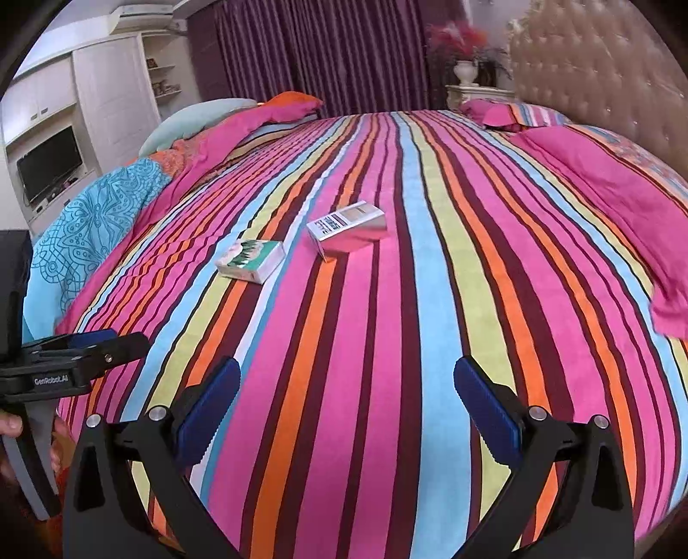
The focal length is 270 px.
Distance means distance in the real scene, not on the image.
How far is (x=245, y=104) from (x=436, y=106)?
77.60 inches

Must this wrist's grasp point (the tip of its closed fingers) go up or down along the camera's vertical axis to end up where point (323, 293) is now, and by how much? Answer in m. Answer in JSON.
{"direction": "up", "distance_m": 0.027}

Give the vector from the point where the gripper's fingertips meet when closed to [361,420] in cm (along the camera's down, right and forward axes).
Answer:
(5.2, 0.7, 2.5)

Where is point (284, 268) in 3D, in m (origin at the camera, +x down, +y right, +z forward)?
(-0.017, -0.070, 0.285)

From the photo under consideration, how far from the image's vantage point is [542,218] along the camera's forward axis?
284 mm

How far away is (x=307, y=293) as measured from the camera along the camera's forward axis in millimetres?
250

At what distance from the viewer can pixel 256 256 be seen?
27.5 cm

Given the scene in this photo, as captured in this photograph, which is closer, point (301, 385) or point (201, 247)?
point (301, 385)

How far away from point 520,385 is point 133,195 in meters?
0.78

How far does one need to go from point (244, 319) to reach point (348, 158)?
0.45 meters

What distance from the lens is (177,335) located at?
0.23 meters

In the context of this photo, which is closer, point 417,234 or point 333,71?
point 417,234

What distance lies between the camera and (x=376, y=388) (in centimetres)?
17.0

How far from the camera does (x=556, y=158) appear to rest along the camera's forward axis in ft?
1.37

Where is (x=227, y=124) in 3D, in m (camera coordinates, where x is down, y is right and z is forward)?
(-0.535, -0.407, 0.702)

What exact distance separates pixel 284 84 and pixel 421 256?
108.17 inches

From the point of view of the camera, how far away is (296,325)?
22.4 centimetres

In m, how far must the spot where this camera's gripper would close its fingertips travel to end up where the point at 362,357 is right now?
0.06

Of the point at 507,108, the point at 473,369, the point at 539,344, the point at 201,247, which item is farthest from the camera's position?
the point at 507,108

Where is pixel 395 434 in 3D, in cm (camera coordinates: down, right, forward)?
(9.4, 2.9, 14.4)

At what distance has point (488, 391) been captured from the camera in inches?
3.07

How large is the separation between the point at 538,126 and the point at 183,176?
1.14m

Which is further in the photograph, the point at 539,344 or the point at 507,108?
the point at 507,108

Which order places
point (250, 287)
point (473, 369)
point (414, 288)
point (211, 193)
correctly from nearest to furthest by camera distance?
point (473, 369) < point (414, 288) < point (250, 287) < point (211, 193)

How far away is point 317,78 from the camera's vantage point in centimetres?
199.0

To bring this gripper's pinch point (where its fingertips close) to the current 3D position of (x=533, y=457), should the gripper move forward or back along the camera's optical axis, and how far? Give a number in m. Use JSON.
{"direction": "back", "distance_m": 0.085}

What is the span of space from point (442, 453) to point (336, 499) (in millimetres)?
69
